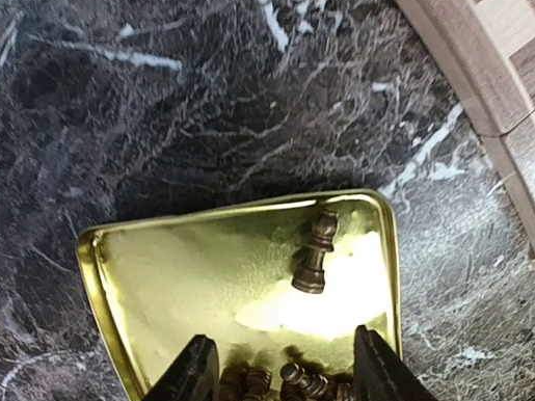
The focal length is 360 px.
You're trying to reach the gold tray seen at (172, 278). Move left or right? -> left
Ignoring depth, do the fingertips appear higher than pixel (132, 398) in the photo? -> yes
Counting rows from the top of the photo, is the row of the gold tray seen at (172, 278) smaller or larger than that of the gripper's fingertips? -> smaller
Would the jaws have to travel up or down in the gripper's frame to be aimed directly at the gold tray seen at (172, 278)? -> down
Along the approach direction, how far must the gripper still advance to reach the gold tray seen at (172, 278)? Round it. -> 8 cm
